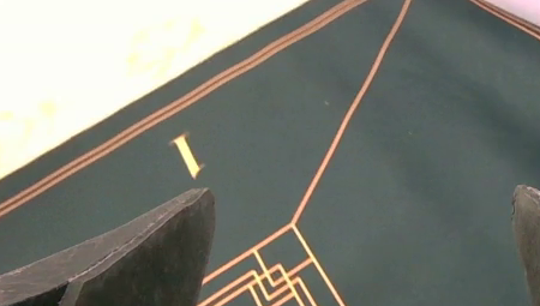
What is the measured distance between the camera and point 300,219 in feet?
1.060

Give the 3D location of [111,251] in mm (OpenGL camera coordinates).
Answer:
(-29, -18, -103)

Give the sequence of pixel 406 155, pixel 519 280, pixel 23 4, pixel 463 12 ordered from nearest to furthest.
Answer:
pixel 519 280 < pixel 406 155 < pixel 463 12 < pixel 23 4

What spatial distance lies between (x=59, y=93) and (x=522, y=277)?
41.1 centimetres

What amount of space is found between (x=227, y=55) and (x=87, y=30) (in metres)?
0.170

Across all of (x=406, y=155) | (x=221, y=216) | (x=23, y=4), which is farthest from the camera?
(x=23, y=4)

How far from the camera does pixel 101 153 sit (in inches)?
16.75

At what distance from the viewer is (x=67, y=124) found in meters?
0.462

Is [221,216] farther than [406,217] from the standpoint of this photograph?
Yes

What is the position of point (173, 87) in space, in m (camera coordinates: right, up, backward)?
(-0.076, 0.054, -0.443)

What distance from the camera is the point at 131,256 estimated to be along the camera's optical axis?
10.5 cm

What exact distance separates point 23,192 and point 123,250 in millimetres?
361

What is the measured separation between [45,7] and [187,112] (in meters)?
0.192

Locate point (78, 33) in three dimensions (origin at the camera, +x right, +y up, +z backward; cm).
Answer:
(-18.0, 11.5, -53.3)

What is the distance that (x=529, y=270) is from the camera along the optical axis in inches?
4.91

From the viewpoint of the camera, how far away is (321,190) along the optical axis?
330 mm

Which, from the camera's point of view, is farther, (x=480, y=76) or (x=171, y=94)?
(x=171, y=94)

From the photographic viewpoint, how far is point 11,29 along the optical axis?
0.509 meters

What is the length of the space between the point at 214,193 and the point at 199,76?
0.122m

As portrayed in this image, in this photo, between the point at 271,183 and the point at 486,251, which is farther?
the point at 271,183

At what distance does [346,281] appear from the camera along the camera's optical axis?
28.8 cm

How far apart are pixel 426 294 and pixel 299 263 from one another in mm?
76

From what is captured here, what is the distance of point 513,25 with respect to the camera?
13.67 inches
